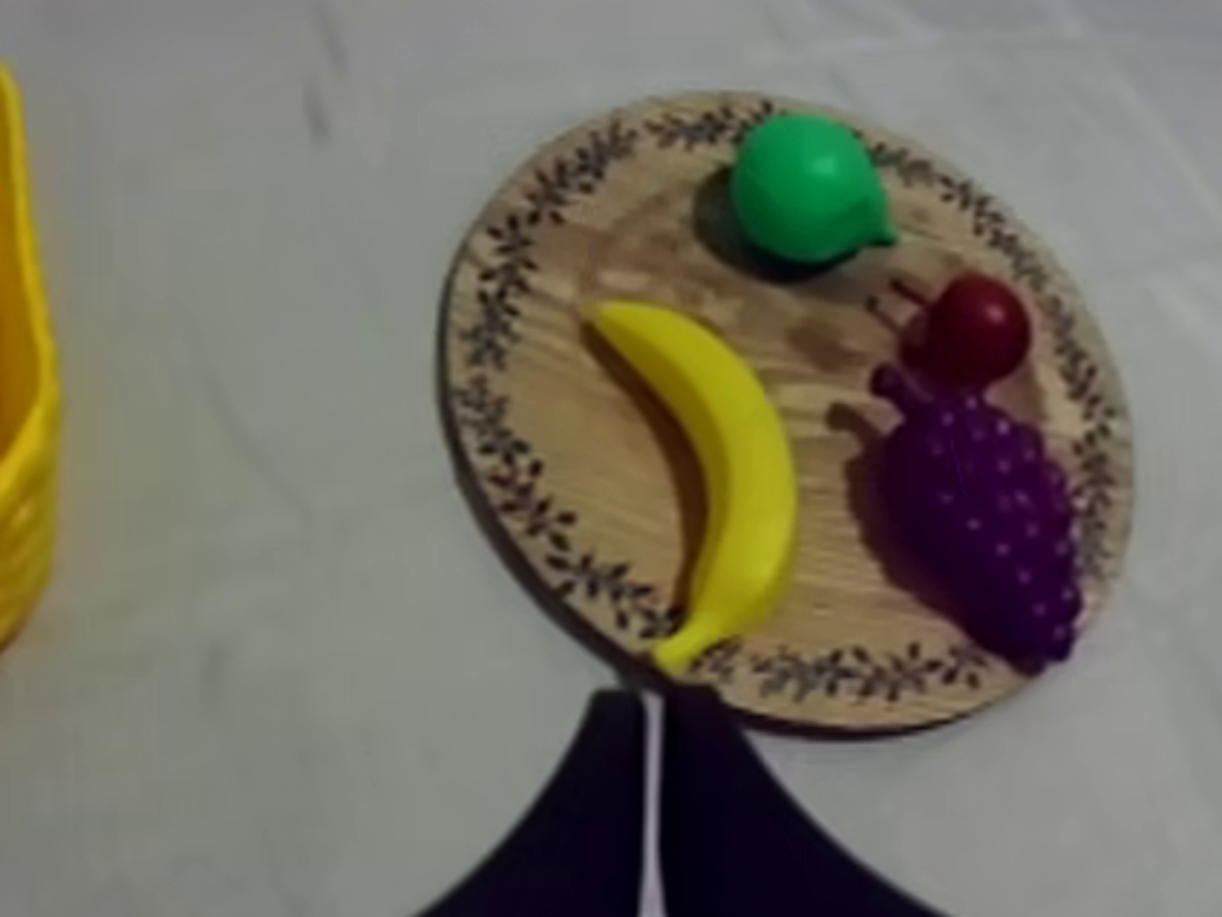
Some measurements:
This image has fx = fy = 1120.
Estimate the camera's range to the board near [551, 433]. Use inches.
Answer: In camera coordinates, the board near [551, 433] has a depth of 17.4 inches.
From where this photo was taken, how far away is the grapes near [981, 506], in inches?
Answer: The camera is separated from the grapes near [981, 506] by 16.5 inches.
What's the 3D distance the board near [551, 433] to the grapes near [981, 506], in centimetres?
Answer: Between the board near [551, 433] and the grapes near [981, 506], the distance is 17.1 centimetres.
